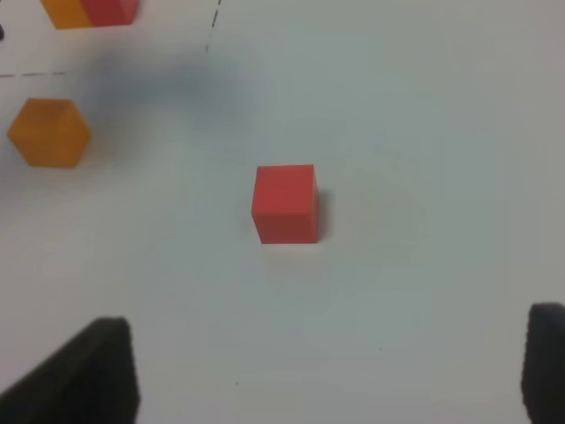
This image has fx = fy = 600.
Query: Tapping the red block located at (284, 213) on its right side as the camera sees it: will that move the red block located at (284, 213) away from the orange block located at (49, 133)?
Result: No
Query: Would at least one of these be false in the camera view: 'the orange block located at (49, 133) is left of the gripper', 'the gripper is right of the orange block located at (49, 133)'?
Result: No
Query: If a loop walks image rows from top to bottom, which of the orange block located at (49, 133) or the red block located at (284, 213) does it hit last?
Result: The red block
